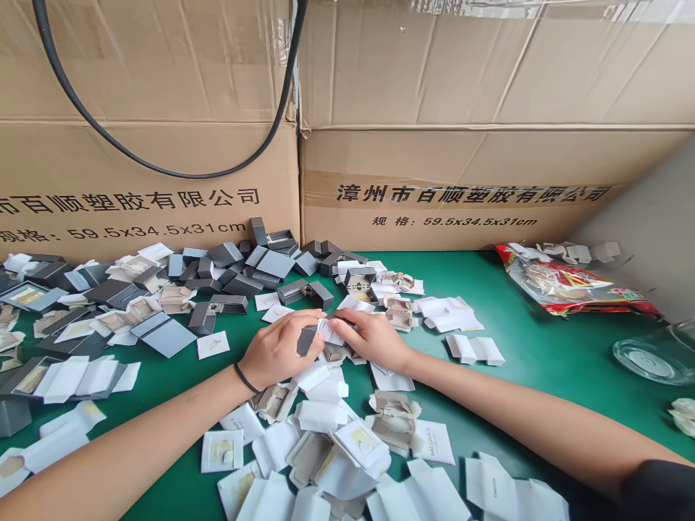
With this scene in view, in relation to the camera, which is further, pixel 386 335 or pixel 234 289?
pixel 234 289

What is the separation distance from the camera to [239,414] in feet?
0.749

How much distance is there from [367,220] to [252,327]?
323 mm

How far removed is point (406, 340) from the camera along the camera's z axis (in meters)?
0.370

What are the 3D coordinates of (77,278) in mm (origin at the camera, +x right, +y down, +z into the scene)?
(-449, 39, 322)

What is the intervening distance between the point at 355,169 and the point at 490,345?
391 millimetres

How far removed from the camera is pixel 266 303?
1.236 feet

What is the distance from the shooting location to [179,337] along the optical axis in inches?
11.25

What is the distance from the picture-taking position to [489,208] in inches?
18.50

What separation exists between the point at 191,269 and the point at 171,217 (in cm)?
11.9

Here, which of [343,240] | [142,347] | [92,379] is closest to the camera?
[92,379]

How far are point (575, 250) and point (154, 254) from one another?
837 millimetres

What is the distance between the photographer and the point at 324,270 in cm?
44.4

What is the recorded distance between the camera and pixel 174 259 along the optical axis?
1.189 feet

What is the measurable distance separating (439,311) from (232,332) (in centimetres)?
33.9

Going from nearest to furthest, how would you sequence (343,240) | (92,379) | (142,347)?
(92,379), (142,347), (343,240)

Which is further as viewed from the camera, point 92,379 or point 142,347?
point 142,347

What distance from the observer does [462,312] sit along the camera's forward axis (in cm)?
41.9

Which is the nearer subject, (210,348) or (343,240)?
(210,348)

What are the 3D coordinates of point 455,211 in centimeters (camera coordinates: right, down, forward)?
(19.5, -12.0, 46.7)

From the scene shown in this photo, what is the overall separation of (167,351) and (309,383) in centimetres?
19.5

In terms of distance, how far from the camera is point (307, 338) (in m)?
0.258

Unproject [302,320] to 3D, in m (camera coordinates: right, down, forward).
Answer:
(-0.051, 0.088, 0.249)
